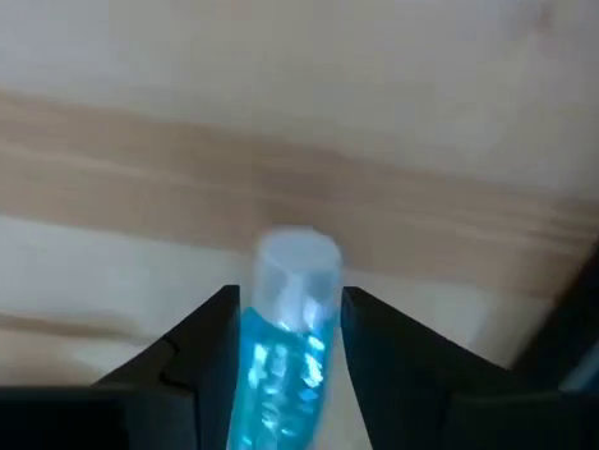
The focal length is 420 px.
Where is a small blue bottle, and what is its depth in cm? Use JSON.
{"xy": [290, 320], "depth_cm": 12.0}
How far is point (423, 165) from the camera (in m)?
0.115
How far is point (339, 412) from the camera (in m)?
0.167
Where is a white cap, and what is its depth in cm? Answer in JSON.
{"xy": [298, 270], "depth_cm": 11.6}
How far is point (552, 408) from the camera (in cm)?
4.0
